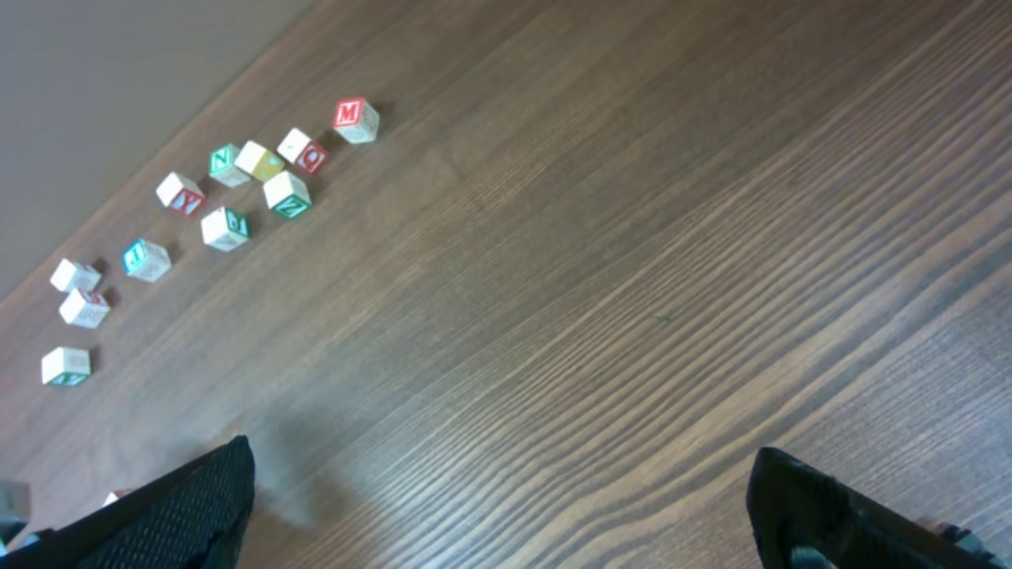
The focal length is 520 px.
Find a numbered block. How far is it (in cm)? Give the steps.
Position in the image: (356, 117)
Edges: (355, 98), (355, 143)
Span in pixels = 143 - 98 = 45 px
True span: about 4.1 cm
Distance from the camera = focal length * true span / span in pixels = 520 * 4.1 / 45 = 47.4 cm
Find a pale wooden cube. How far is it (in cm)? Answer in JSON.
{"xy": [75, 275], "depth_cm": 56.3}
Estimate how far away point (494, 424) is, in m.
0.387
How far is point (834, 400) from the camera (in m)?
0.322
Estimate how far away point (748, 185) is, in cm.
37.6
